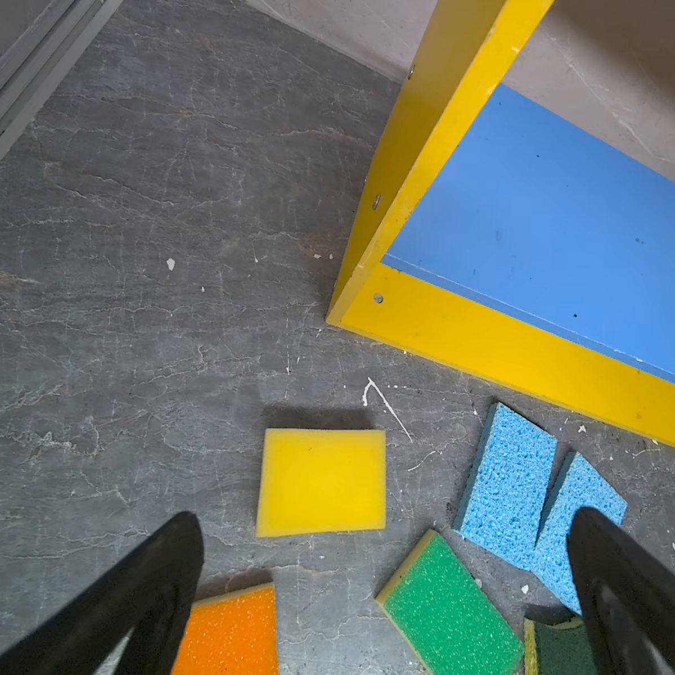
Going sideways from the left border of the picture to the yellow foam sponge at (x=325, y=472), would the path cross the bright green sponge at (x=453, y=626)'s horizontal position?
no

Suppose the wrist-camera picture is spun 180 degrees. Of the orange sponge at (x=228, y=643) or the light blue sponge at (x=498, y=518), which ends up closer to the image's top?
the orange sponge

In the camera image, which way does the gripper travel when it goes straight from the bright green sponge at (x=453, y=626) over to the yellow foam sponge at (x=325, y=472): left or right?
left

Which half of a mirrored copy of this photo contains the orange sponge at (x=228, y=643), right or left?
right

Using top-left origin pixel coordinates, which of the light blue sponge at (x=498, y=518) or the orange sponge at (x=228, y=643) has the minimum vertical coordinate?
the light blue sponge

If the arm carries something sideways from the orange sponge at (x=228, y=643) to the light blue sponge at (x=498, y=518), which direction does it move across the picture, right or left?
right

